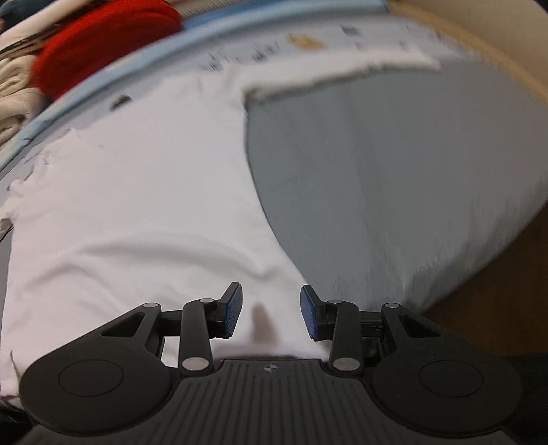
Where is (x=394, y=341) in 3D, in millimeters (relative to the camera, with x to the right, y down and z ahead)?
(36, 33, 65)

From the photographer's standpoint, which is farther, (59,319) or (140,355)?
(59,319)

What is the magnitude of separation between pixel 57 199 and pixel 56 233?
3.53 inches

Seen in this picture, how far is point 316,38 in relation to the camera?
47.4 centimetres

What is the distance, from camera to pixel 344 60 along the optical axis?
0.397 m

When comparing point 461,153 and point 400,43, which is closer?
point 461,153

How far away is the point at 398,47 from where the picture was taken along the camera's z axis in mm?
428

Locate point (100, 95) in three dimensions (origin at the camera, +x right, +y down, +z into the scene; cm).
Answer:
(-47.4, -37.5, 52.0)

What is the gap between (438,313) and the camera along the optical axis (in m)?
0.176

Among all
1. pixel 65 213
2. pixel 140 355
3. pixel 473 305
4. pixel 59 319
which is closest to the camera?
pixel 140 355

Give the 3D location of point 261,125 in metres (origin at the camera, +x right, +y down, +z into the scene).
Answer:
(-0.013, -0.136, 0.312)

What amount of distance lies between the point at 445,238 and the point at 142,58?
2.749 ft

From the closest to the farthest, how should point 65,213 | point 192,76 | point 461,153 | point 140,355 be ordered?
point 140,355, point 461,153, point 65,213, point 192,76

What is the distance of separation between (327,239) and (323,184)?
0.062 metres

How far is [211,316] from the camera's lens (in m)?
0.094

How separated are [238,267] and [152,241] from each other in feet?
0.321

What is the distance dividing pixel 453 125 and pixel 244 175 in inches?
11.85

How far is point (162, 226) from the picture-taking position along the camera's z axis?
0.813ft

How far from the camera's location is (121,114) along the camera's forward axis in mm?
416

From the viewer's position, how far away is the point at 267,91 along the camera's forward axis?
357 mm

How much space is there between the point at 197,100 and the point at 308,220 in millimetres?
301

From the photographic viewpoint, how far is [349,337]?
0.070m

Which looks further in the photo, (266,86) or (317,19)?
(317,19)
